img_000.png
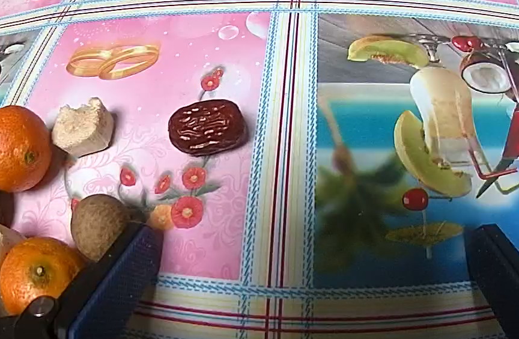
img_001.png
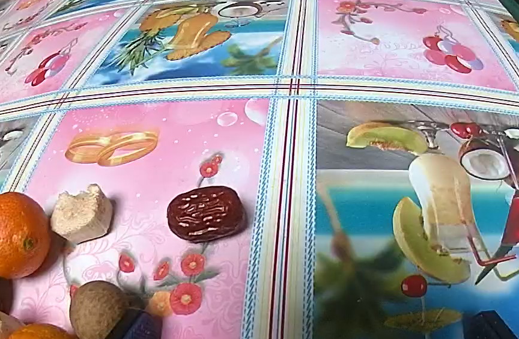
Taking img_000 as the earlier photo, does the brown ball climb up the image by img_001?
no
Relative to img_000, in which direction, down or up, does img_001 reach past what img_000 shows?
up
